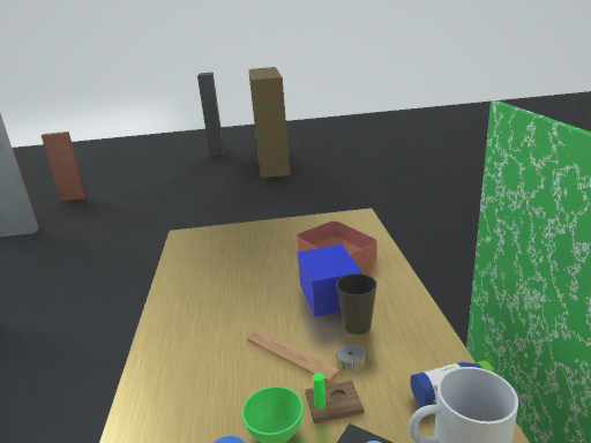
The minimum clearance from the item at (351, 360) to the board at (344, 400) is 1 in.
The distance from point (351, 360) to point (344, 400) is 3 in.
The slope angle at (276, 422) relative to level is 2°.
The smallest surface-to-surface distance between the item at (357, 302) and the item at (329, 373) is 3 in.
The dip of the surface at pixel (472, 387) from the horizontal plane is 90°.
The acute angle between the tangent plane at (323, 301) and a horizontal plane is 90°.
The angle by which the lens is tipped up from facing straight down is 66°.
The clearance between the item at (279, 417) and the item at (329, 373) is 3 in.
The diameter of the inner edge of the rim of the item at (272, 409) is 3 in.
